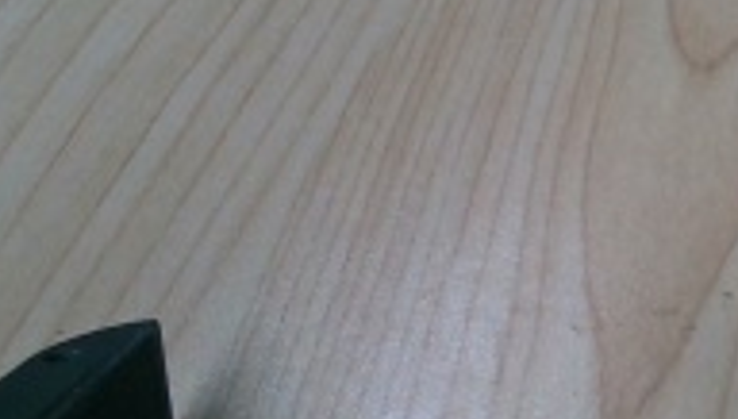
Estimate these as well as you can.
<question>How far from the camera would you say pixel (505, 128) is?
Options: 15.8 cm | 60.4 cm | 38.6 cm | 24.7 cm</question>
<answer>15.8 cm</answer>
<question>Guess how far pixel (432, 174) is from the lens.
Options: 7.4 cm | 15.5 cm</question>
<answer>15.5 cm</answer>
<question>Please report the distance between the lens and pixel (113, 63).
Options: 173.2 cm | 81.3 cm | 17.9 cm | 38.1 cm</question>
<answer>17.9 cm</answer>
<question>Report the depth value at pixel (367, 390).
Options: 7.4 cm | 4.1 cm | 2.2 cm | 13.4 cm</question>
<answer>13.4 cm</answer>
